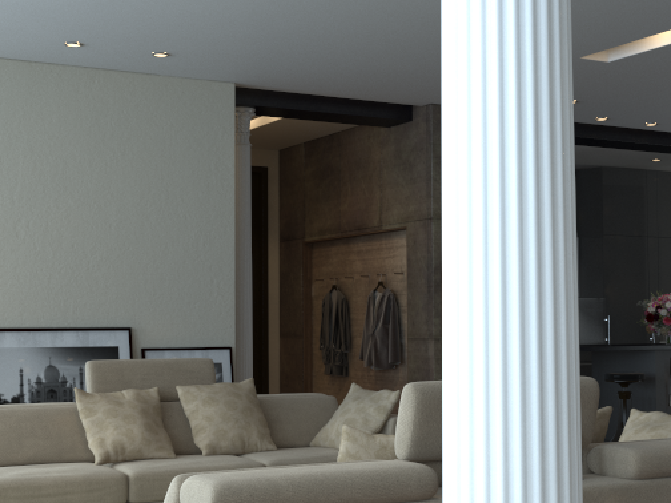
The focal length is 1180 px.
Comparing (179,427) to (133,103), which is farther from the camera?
(133,103)

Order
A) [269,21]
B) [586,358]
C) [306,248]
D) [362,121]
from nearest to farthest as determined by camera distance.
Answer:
[269,21] < [362,121] < [306,248] < [586,358]

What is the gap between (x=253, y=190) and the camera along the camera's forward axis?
12.4 metres

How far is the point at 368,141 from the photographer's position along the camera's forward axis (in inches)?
426

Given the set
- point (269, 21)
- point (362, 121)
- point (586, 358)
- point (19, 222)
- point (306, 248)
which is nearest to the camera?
point (269, 21)

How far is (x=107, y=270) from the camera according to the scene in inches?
334

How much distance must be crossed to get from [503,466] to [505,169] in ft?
1.18

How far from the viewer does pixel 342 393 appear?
446 inches

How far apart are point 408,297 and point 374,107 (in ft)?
5.40

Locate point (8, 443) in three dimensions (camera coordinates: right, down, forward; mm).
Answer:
(-1771, 1044, 6446)

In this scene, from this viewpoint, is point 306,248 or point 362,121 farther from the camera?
point 306,248

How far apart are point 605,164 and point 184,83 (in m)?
6.39

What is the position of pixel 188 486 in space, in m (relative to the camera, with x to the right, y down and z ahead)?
(-0.43, 0.68, 3.43)

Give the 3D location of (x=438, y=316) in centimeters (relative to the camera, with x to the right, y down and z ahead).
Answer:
(86, 54, 980)

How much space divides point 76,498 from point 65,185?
9.70 ft

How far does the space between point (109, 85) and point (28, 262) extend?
55.5 inches

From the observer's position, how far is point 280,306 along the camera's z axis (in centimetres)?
1233

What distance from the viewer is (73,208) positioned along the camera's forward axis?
8.40 meters

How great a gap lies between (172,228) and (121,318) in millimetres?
768

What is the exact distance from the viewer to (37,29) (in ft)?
24.5

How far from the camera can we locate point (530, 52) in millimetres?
1448

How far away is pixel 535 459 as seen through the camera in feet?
4.63

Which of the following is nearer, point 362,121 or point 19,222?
point 19,222
